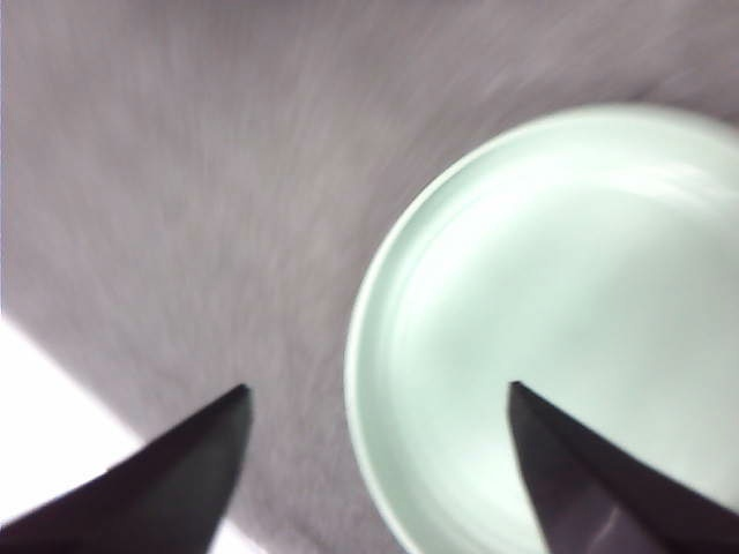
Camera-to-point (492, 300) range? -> roughly 22.8 cm
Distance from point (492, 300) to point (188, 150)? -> roughly 15.7 cm
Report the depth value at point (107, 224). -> roughly 24.7 cm
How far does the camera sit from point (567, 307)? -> roughly 22.7 cm
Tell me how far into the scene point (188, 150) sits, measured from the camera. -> roughly 24.7 cm
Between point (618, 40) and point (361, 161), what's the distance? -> roughly 12.8 cm
